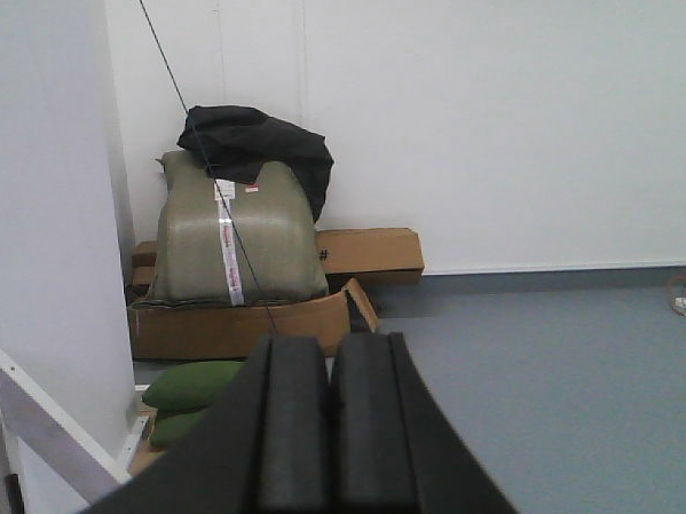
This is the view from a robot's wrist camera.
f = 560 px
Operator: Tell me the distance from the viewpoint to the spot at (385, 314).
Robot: About 98.9 in
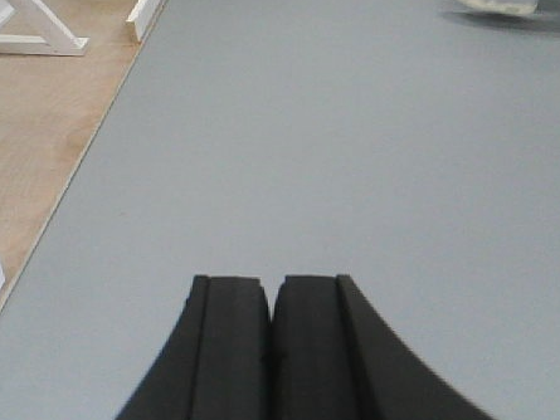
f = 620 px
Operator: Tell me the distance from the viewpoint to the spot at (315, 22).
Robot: About 88.3 in
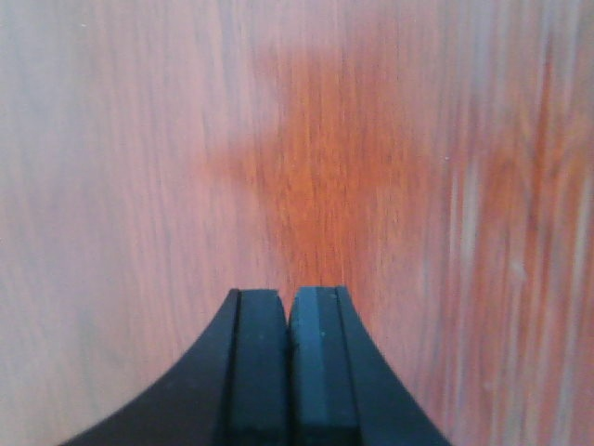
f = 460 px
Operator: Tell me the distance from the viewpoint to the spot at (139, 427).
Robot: About 2.4 in
